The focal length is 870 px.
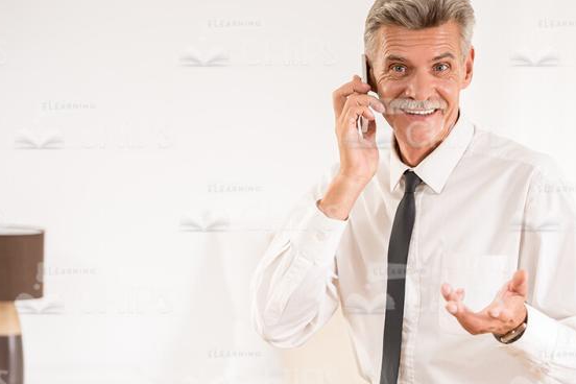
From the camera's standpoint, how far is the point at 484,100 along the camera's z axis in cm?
329

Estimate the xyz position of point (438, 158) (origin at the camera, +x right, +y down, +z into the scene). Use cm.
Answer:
(35, -8, 201)

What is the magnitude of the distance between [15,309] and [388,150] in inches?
57.4

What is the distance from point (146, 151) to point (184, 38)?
44 cm

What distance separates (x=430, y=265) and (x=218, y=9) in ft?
5.02

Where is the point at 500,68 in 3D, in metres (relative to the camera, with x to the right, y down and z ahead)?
(0.80, -0.47, 3.29)

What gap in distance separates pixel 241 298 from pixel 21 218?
0.85m

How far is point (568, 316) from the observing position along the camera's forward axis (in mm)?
1822

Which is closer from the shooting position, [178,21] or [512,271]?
[512,271]

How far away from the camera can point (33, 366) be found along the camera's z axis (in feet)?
10.4

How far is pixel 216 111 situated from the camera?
10.5 ft

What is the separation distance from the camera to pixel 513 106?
10.9 ft

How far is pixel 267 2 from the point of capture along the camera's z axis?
3181 mm

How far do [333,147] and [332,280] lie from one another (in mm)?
1233

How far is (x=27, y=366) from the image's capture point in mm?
3188

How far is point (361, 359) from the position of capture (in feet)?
6.87

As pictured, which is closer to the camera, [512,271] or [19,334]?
[512,271]

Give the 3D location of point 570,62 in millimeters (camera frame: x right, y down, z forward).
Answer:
(1080, -497, 3331)

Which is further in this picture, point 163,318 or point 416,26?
point 163,318

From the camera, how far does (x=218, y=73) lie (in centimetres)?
319

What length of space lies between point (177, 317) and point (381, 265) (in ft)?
4.41
